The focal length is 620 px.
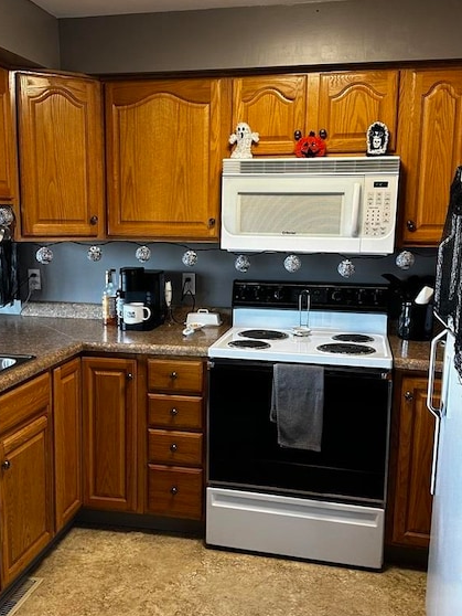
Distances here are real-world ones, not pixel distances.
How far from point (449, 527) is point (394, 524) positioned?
0.85m

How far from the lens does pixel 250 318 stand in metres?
3.17

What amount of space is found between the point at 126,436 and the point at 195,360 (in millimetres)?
501

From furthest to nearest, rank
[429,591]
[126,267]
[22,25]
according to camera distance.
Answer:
[126,267] → [22,25] → [429,591]

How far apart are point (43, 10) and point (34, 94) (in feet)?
1.28

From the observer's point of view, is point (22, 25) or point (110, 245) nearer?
point (22, 25)

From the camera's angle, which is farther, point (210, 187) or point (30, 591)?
point (210, 187)

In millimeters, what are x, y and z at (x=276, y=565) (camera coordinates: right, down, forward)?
(192, 1104, 2676)

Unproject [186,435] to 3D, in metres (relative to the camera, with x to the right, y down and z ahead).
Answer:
(-0.20, 0.57, 2.79)

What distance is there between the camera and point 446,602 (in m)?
1.84

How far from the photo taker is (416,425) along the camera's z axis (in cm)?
258

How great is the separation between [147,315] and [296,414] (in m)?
0.91

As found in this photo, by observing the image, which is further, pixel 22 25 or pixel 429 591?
pixel 22 25

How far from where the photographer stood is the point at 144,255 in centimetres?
314

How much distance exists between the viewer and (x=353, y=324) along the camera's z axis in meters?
3.08

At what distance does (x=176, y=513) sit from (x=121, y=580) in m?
0.42

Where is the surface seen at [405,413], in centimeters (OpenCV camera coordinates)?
(71, 43, 258)

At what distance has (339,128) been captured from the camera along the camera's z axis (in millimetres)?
2856

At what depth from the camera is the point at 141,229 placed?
305 cm

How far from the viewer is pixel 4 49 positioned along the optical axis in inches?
103

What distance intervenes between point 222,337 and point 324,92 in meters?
1.21

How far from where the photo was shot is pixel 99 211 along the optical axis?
9.99 ft

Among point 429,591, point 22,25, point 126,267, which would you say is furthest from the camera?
point 126,267
